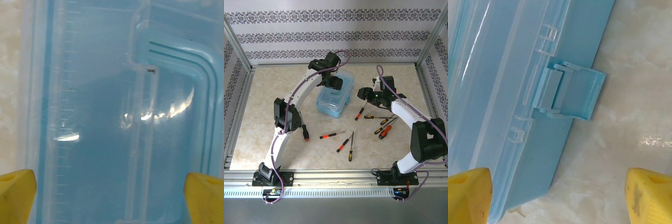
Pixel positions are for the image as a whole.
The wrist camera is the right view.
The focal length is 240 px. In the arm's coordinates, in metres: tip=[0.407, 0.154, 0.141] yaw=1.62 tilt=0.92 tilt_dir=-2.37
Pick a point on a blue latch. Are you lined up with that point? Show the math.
Blue latch: pixel (566, 91)
Spot straight below the gripper: (665, 155)
Gap right in the image ~ -0.060 m
Gap up in the image ~ 0.051 m
Image right, in the arm's axes = (cos(yaw), sin(yaw)) = (cos(1.62), sin(1.62)) = (-0.049, 0.999)
Image up, in the arm's axes = (-sin(yaw), cos(yaw)) = (-0.999, -0.049)
Move = gap right * image right + gap up * image up = -0.060 * (-0.049, 0.999) + 0.051 * (-0.999, -0.049) = (-0.048, -0.062) m
Target = tip + move = (0.407, 0.154) + (-0.048, -0.062) = (0.359, 0.092) m
Distance to move = sqrt((-0.048)**2 + (-0.062)**2) = 0.078 m
Lined up (within 0.02 m)? 0.078 >= 0.02, so no
